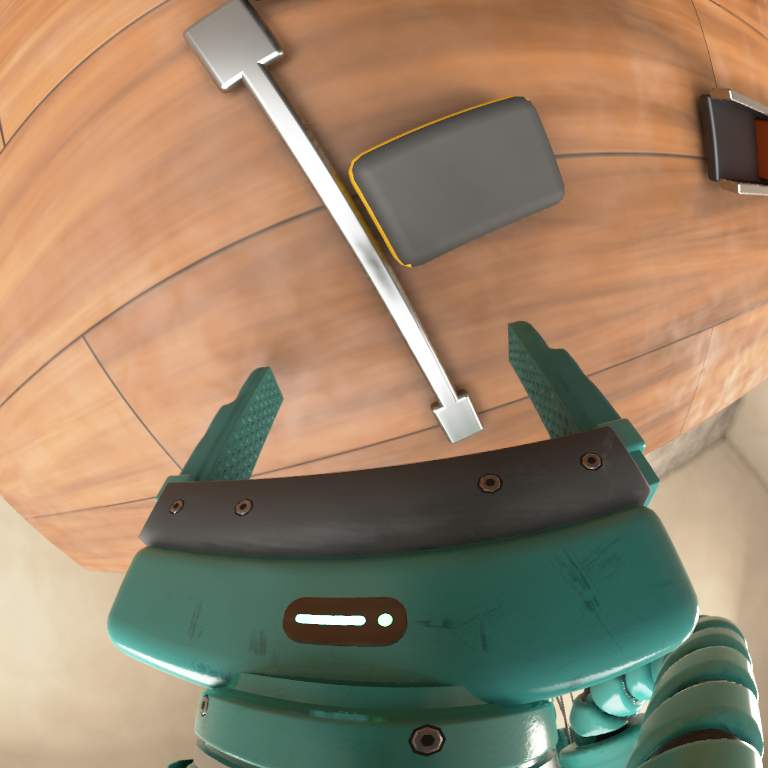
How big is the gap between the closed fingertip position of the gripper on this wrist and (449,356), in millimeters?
43

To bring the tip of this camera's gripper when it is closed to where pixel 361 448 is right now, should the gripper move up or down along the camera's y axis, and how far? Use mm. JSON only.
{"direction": "down", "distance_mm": 51}

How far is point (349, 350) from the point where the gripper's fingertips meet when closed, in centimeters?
2.8

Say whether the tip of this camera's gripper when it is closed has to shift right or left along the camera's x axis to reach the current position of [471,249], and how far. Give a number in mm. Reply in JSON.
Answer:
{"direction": "right", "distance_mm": 39}

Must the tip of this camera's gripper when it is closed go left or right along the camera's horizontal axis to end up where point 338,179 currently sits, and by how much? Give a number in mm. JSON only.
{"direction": "left", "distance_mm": 20}

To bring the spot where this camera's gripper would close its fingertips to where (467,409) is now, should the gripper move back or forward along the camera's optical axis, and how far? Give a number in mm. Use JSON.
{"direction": "forward", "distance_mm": 39}

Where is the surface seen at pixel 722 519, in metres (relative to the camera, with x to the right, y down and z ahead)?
(2.452, 0.982, 1.395)

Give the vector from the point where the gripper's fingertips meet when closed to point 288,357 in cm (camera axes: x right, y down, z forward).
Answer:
(-5.1, -0.4, 1.7)

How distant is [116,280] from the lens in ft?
0.429

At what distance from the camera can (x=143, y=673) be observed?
1129mm

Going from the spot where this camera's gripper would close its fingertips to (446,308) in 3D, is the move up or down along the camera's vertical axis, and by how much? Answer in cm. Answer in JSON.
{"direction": "up", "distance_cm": 2.8}

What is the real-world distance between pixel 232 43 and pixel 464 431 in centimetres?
23.6

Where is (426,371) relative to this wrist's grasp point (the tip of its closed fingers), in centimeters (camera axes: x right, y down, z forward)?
(2.0, 0.3, 2.1)

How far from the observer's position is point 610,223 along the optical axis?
14.0cm

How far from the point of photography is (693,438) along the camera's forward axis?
5.634 ft

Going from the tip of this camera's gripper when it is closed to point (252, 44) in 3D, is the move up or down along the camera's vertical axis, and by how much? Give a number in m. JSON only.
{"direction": "up", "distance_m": 0.125}

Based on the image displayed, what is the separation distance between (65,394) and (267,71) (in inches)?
9.24

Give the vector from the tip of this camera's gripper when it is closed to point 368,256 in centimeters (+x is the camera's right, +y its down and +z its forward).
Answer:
(-0.9, -4.5, -1.5)

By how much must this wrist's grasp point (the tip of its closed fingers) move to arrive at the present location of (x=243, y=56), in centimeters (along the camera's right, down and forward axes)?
(-5.8, -12.1, -7.3)
